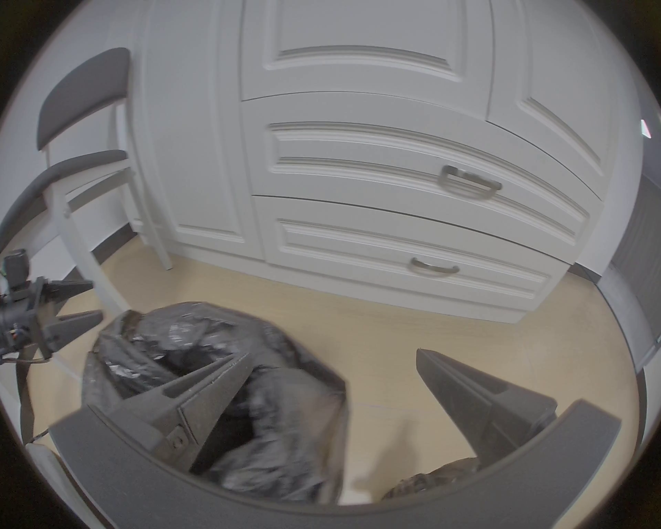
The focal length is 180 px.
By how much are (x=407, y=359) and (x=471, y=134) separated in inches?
17.27

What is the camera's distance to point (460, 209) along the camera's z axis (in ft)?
0.850

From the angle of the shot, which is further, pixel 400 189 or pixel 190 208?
pixel 190 208

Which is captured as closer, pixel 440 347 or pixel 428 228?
pixel 428 228

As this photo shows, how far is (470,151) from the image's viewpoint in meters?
0.199

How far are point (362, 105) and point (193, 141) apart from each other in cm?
35.5

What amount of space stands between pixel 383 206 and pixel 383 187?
0.034 metres

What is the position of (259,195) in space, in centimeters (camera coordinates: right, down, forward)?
(-14.6, -14.3, 33.8)

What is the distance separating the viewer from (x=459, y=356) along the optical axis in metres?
0.348

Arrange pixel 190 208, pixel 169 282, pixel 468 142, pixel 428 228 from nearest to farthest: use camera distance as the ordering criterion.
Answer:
pixel 468 142
pixel 428 228
pixel 190 208
pixel 169 282

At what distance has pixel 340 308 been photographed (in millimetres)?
456

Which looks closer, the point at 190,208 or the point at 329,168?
the point at 329,168

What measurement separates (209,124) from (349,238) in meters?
0.373

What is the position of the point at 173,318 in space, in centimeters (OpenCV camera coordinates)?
(-15.1, 5.1, 13.2)

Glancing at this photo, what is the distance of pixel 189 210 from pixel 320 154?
1.321 feet

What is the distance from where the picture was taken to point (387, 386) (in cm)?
30.9

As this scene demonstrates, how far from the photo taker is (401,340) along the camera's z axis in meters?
0.388

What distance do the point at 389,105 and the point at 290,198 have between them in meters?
0.231

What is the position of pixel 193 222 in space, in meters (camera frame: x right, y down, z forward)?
(-0.397, -0.123, 0.432)

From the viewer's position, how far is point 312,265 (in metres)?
0.425

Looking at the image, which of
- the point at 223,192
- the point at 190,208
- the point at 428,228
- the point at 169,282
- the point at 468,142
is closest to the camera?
the point at 468,142

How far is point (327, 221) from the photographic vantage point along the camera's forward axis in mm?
343

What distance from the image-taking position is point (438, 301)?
1.360 feet
